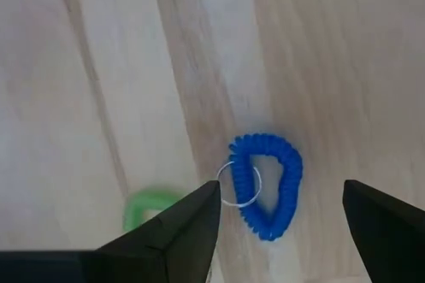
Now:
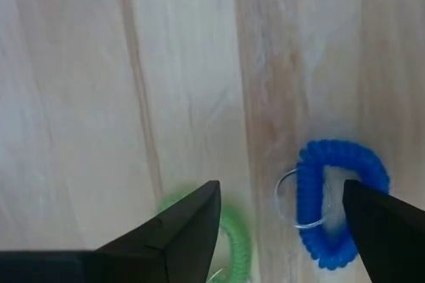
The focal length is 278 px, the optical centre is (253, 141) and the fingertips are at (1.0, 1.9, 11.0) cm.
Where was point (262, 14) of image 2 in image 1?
[187, 42]
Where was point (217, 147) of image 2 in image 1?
[167, 150]
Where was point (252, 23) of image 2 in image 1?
[180, 50]
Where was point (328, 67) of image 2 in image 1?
[243, 79]
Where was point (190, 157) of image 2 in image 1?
[147, 160]
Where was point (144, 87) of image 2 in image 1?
[105, 109]
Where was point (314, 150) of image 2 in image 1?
[241, 143]
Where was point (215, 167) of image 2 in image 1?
[168, 166]
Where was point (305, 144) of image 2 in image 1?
[233, 138]
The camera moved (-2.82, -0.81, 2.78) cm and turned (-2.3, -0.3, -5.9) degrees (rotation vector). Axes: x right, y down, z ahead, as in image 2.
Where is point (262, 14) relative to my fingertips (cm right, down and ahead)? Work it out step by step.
Match in image 1: (187, 42)
Lens distortion: small
Corrected for the turn = (187, 42) rotated by (2.3, 0.3, 5.9) degrees = (199, 23)
Disparity in x = 199 - 262 = -63 px
Pixels from centre = 199 - 253 = -54 px
Depth = (focal length × move right - pixels from centre × move ahead) / disparity = (278 × (-2.82) - (-54) × 2.78) / (-63) = (-783.96 - (-150.12)) / (-63) = -633.84 / (-63) = 10.1 cm
Right of the camera = (x - centre x) × depth / focal length = (262 - 253) × 10.1 / 278 = 0.3 cm
Down from the camera = (y - centre y) × depth / focal length = (14 - 141) × 10.1 / 278 = -4.6 cm
Offset = (right, down, depth) - fingertips = (0.3, -4.6, 10.1) - (1.0, 1.9, 11.0) = (-0.7, -6.5, -0.9) cm
Between the fingers? no
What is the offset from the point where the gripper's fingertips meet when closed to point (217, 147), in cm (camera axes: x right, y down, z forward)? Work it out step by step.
Match in image 1: (167, 150)
Lens distortion: small
Corrected for the turn = (167, 150) rotated by (2.3, 0.3, 5.9) degrees = (169, 130)
Disparity in x = 169 - 217 = -48 px
Pixels from centre = 169 - 253 = -84 px
Depth = (focal length × move right - pixels from centre × move ahead) / disparity = (278 × (-2.82) - (-84) × 2.78) / (-48) = (-783.96 - (-233.52)) / (-48) = -550.44 / (-48) = 11.5 cm
Right of the camera = (x - centre x) × depth / focal length = (217 - 253) × 11.5 / 278 = -1.5 cm
Down from the camera = (y - centre y) × depth / focal length = (147 - 141) × 11.5 / 278 = 0.2 cm
Offset = (right, down, depth) - fingertips = (-1.5, 0.2, 11.5) - (1.0, 1.9, 11.0) = (-2.5, -1.7, 0.5) cm
Between the fingers? maybe
